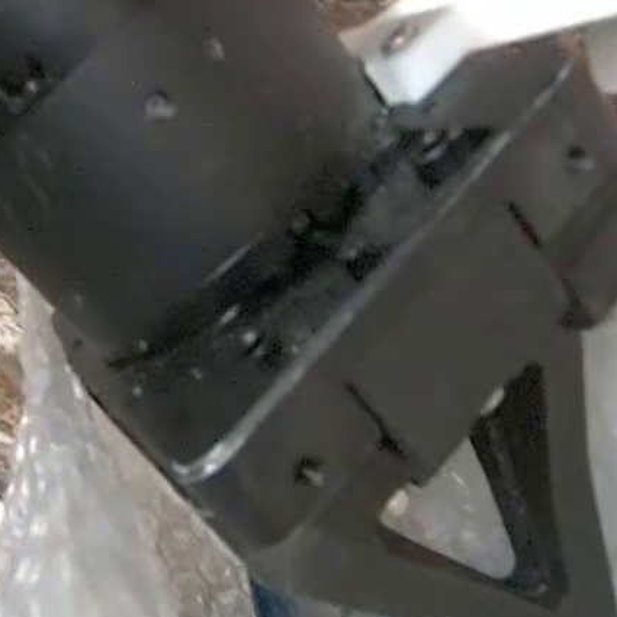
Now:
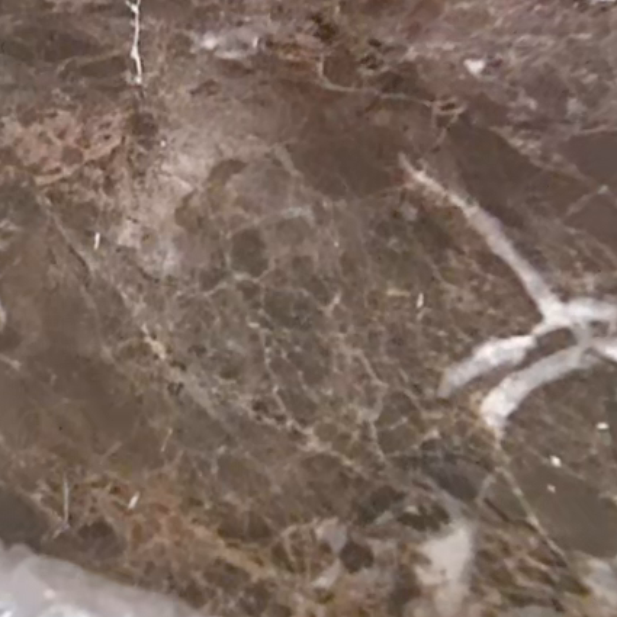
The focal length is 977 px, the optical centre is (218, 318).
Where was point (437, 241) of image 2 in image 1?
out of view
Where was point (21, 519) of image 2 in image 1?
hidden
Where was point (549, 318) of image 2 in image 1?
out of view
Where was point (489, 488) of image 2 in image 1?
out of view
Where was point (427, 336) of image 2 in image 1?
out of view
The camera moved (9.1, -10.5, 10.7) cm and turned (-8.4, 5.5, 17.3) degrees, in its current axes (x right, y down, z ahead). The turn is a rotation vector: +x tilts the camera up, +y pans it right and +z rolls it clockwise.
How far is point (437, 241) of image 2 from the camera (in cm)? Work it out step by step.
Same point in image 1: out of view, so can't triangulate
Depth by eye ≈ 19.2 cm
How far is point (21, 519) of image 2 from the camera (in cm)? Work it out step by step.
Same point in image 1: hidden, so can't triangulate
Depth by eye ≈ 18.4 cm
